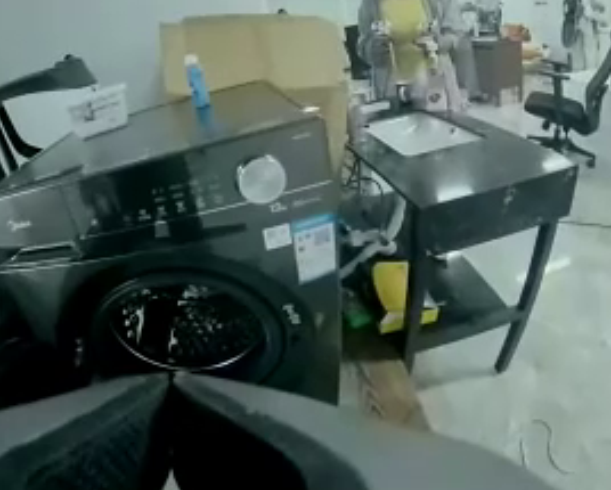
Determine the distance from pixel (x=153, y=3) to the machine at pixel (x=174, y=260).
1.40 meters

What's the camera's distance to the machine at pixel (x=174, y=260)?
0.49 meters

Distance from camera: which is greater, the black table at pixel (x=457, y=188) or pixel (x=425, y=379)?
Pixel (x=425, y=379)

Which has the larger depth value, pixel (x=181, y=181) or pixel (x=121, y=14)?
Pixel (x=121, y=14)

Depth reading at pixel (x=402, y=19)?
1.45 meters

